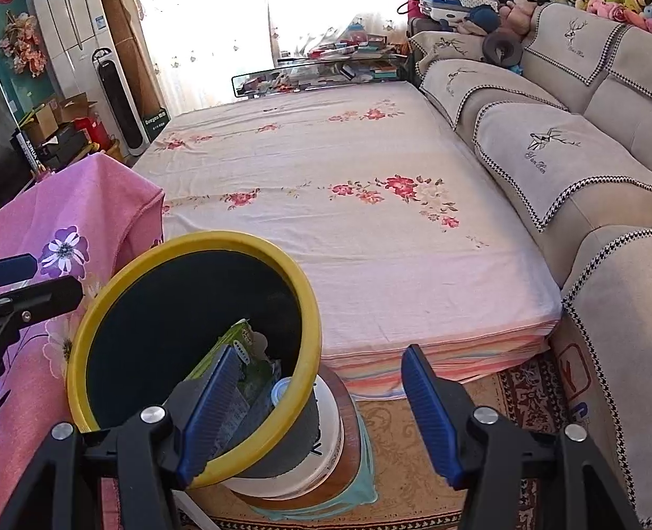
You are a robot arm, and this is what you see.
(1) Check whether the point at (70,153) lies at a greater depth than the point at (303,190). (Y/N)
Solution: Y.
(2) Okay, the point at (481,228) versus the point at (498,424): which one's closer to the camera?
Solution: The point at (498,424).
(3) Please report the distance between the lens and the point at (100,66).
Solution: Approx. 1.534 metres.
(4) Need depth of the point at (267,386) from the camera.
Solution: Approx. 0.365 metres.
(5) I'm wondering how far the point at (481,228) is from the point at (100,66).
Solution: Approx. 2.477 metres.
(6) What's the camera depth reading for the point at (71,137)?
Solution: Approx. 1.549 metres.
